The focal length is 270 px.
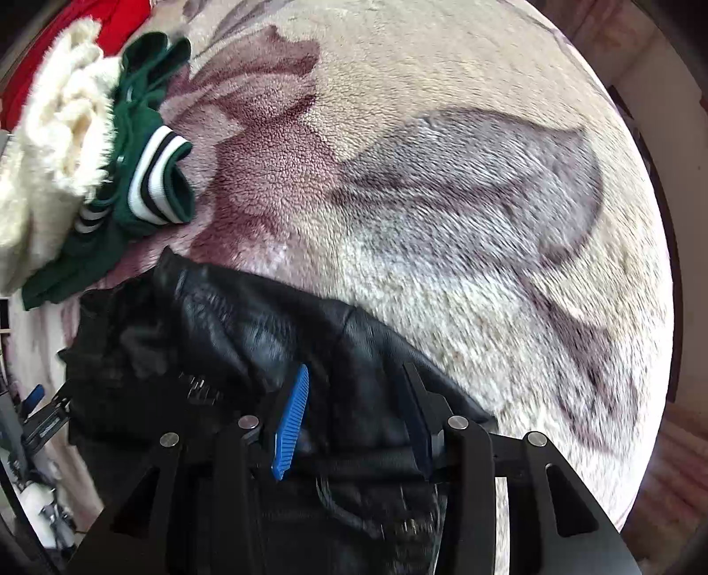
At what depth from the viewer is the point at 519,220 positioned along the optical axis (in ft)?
0.490

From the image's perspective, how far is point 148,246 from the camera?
0.583 ft

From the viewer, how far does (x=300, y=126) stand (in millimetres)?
166

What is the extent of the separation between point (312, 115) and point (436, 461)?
0.213 m

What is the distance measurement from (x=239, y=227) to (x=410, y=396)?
15.1 cm

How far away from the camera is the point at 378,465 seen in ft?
0.381

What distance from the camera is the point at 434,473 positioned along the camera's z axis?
63 millimetres

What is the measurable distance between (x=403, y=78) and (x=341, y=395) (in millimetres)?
225

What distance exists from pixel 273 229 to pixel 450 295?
11.7cm

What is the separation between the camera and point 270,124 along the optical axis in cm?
16.9

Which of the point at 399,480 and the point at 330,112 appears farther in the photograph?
the point at 330,112

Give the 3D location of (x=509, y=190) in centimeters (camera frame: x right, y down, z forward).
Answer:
(10.5, -7.2, 15.0)

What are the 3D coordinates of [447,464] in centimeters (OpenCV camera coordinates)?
(2.7, 4.6, 6.2)

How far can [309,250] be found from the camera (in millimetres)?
164

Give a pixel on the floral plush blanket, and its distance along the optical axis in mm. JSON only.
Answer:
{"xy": [442, 198], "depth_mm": 156}

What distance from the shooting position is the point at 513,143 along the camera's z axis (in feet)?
0.483

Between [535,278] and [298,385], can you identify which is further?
[535,278]
